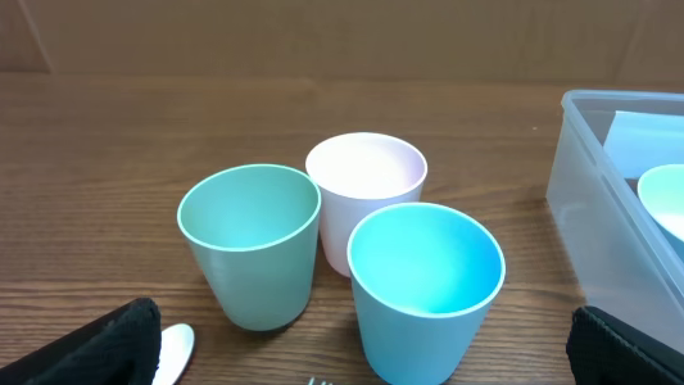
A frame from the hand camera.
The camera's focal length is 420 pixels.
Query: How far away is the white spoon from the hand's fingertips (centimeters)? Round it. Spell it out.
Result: Twenty centimetres.
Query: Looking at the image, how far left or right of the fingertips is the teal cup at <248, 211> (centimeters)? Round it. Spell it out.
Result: Eight centimetres to the left.
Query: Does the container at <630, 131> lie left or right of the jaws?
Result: Right.
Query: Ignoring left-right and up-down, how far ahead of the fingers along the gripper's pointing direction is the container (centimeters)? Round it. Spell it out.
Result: Twenty-five centimetres.
